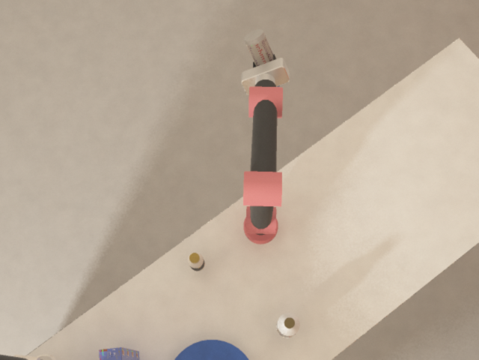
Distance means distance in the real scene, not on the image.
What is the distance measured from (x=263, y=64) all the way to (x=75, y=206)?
1284 mm

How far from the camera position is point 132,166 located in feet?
9.614

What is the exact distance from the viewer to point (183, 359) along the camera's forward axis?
6.640 ft

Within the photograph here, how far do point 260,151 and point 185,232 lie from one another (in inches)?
49.60

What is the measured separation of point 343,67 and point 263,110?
1374 mm

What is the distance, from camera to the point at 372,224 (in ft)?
7.013

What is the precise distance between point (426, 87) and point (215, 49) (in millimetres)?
1120

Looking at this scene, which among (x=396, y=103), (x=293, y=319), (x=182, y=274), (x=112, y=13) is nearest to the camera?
(x=293, y=319)

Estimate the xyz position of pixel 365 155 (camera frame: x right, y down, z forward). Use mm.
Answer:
(401, -77, 2199)

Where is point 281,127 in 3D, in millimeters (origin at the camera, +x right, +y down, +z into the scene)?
(181, -226, 2965)

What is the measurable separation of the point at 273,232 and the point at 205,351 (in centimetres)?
40.2

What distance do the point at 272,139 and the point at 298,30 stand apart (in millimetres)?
1520

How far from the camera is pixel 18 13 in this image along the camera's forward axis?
3.140 meters

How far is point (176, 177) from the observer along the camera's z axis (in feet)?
9.557

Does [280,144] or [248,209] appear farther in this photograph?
[280,144]

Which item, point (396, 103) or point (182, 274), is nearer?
point (182, 274)

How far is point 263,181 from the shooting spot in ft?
5.148

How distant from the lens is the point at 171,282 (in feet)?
6.895

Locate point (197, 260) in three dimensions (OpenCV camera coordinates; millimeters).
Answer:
(-120, 233, 2000)

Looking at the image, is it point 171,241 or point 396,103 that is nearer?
point 396,103

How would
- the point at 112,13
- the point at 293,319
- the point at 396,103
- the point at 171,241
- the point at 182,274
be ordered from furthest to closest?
the point at 112,13 → the point at 171,241 → the point at 396,103 → the point at 182,274 → the point at 293,319

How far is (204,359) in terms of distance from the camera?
80.03 inches

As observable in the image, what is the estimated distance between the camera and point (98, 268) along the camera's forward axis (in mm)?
2814
